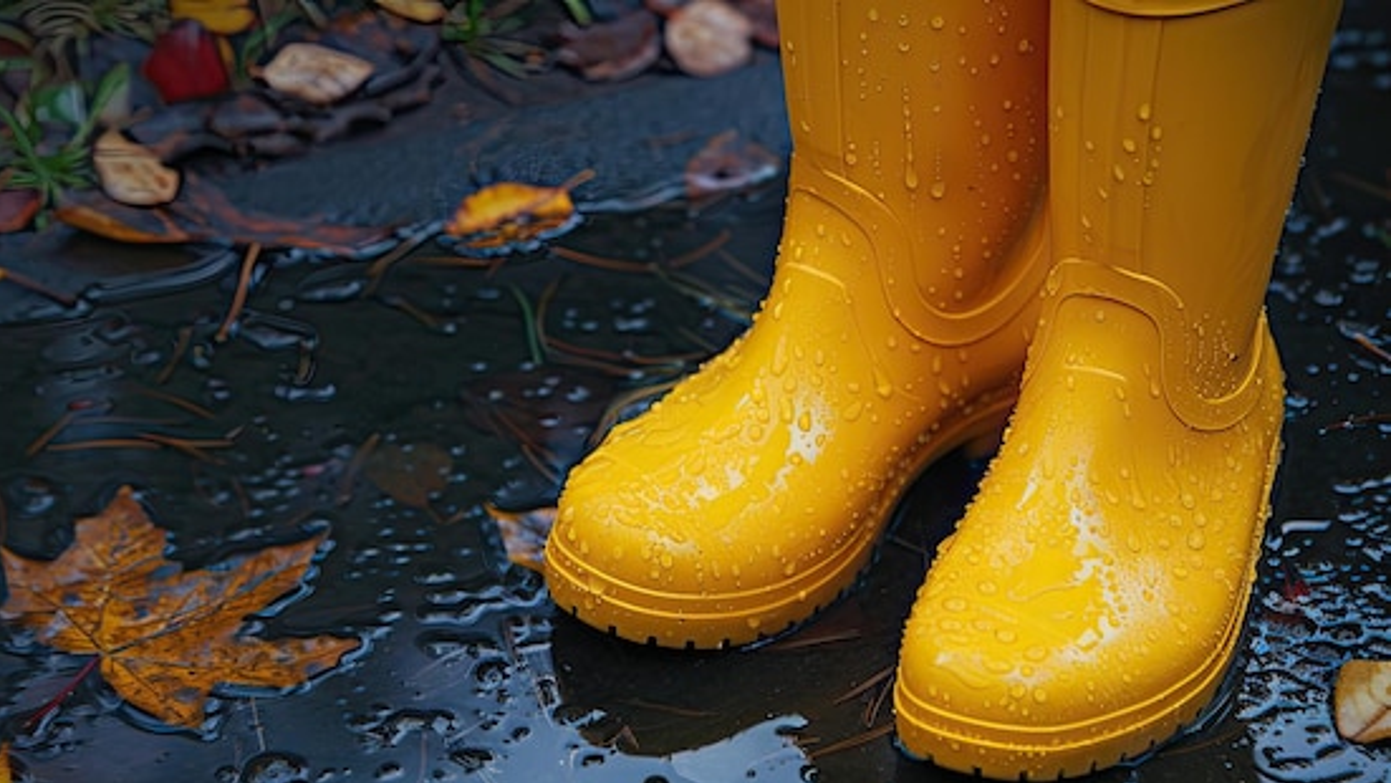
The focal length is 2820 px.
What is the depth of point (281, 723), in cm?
105.7
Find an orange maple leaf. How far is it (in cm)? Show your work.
Pixel: (165, 615)
Edges: (6, 577), (349, 650)
Size in pixels = sqrt((349 - 6)**2 + (650 - 577)**2) = 351 px
Real size ~ 13.8 cm
Distance from the camera = focal length * real size / size in pixels = 2820 * 13.8 / 351 = 110.9 cm
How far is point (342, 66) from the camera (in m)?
1.434
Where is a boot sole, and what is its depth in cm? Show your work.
Pixel: (788, 594)
Edges: (617, 635), (1016, 397)
Size in pixels = sqrt((1016 - 617)**2 + (635 - 397)**2) = 465 px
Real size ~ 17.5 cm
Distance from the camera = focal length * real size / size in pixels = 2820 * 17.5 / 465 = 106.1 cm
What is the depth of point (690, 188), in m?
1.418
